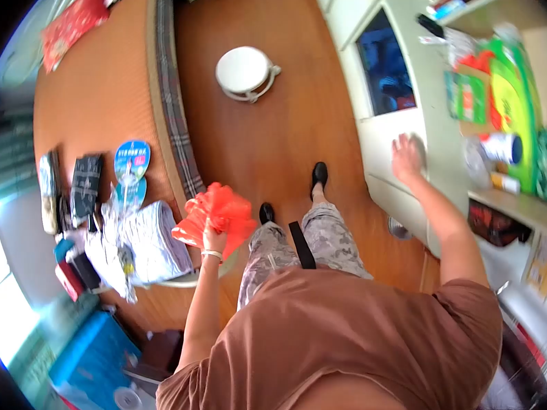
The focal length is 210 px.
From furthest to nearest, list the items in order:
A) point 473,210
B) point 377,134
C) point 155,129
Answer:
point 377,134, point 155,129, point 473,210

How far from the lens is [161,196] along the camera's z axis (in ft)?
2.595

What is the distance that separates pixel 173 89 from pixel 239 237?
0.838m

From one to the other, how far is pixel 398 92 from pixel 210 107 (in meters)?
1.075

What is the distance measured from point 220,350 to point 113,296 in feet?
8.084

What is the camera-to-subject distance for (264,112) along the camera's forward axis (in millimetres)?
1122

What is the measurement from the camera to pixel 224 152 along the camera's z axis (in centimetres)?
124.7

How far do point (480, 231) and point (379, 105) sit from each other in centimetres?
71.2

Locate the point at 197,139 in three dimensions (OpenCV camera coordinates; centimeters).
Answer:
(-51.0, -43.8, 129.7)

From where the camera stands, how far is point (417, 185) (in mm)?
404

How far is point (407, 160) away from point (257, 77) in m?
0.784

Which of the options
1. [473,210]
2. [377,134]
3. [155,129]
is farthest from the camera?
[377,134]

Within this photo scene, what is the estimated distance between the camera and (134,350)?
66.51 inches

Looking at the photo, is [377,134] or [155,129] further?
[377,134]

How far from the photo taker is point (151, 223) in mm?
709

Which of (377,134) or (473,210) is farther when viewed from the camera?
(377,134)

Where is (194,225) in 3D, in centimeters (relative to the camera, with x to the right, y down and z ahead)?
(-24.0, 6.0, 60.9)

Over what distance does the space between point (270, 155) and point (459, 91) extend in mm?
995

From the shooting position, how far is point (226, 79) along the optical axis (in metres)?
0.906

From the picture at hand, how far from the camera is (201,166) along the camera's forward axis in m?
1.344

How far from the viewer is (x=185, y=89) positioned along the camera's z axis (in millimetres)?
1212

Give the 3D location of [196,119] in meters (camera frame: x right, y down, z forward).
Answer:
(-0.517, -0.563, 1.247)
